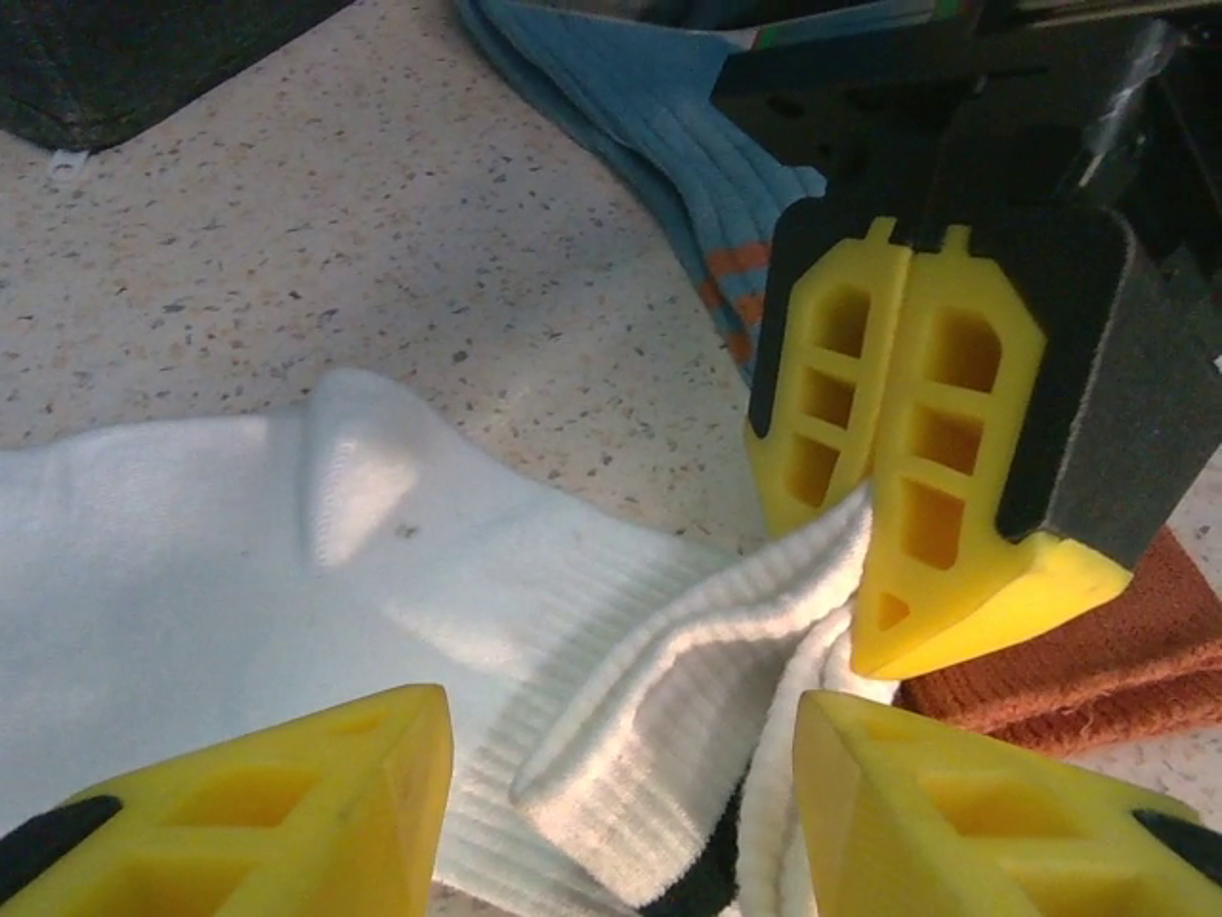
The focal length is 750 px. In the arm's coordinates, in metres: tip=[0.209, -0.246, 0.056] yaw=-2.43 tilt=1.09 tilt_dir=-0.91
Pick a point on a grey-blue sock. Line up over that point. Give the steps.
Grey-blue sock: pixel (640, 115)
Going straight down, the gripper lands at: (613, 755)
Gap right in the image ≈ 0.009 m
Gap up in the image ≈ 0.191 m
Image right, in the arm's axes = (cos(yaw), sin(yaw)) = (cos(-2.43), sin(-2.43)) = (-0.757, -0.653)
Image up, in the arm's axes = (-sin(yaw), cos(yaw)) = (0.653, -0.757)
Move = gap right · image right + gap up · image up = 0.009 · (-0.757, -0.653) + 0.191 · (0.653, -0.757) = (0.118, -0.150) m
Goal = tip + move = (0.209, -0.246) + (0.118, -0.150) = (0.327, -0.396) m
Length of the move = √(0.118² + (-0.150)²) = 0.191 m
Already lined up (within 0.02 m)? 0.191 ≥ 0.02, so no
